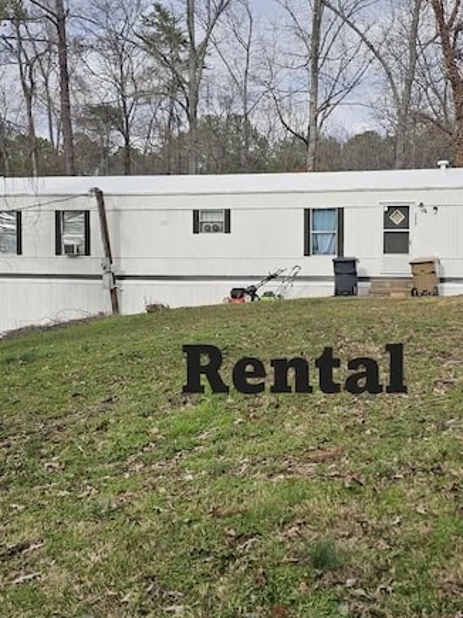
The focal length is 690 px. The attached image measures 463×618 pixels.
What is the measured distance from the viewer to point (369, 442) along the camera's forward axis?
206 inches

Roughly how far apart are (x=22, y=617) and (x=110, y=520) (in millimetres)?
998

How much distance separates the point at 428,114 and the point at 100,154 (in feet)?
43.9

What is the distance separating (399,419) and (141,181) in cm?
1121

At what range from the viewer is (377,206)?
13743mm

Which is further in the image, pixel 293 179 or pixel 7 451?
pixel 293 179

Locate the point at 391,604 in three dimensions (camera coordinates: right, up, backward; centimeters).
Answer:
(73, -134, -317)

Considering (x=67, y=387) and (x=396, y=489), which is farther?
(x=67, y=387)

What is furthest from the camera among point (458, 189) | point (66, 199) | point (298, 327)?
point (66, 199)

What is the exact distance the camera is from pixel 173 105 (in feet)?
91.3

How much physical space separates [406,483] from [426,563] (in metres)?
0.98

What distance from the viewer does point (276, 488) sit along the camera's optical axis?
4542 mm

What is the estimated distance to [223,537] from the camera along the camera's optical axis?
397cm

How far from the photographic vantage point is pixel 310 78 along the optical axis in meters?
22.7

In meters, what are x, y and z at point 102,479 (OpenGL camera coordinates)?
(-0.90, -1.21, -5.13)

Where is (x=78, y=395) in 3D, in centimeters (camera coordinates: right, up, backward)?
(-155, -88, -741)

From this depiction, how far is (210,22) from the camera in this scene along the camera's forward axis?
2367 centimetres

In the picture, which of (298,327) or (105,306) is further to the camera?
(105,306)

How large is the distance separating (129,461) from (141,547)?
1.47m

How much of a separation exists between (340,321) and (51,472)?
5753mm

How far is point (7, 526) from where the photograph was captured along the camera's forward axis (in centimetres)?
452

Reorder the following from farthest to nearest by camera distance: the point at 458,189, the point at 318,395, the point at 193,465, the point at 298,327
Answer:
the point at 458,189 > the point at 298,327 > the point at 318,395 > the point at 193,465

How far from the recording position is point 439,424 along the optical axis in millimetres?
5432
